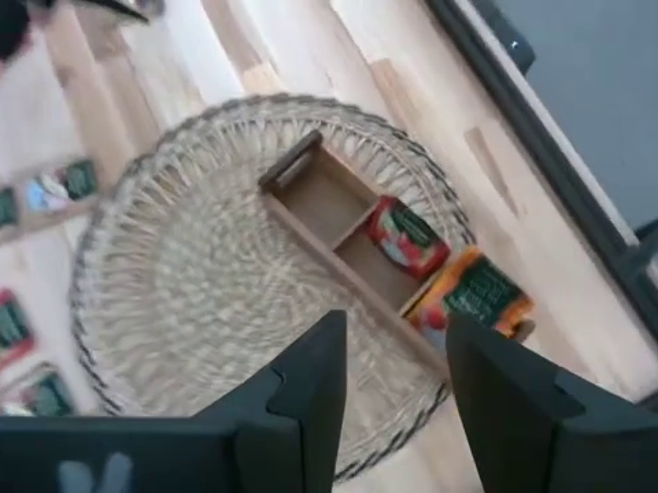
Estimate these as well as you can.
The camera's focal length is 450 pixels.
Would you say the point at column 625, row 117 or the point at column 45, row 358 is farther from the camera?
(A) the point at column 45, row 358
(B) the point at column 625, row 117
(B)
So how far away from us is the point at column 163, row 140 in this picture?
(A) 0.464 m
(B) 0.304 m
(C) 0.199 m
(A)
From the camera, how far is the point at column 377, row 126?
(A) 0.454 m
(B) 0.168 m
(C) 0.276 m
(A)
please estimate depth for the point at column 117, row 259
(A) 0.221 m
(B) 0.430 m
(B)
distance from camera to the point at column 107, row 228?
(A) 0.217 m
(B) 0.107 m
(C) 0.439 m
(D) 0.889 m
(C)
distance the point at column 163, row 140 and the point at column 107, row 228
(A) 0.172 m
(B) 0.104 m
(B)
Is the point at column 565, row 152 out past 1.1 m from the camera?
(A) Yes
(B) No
(B)
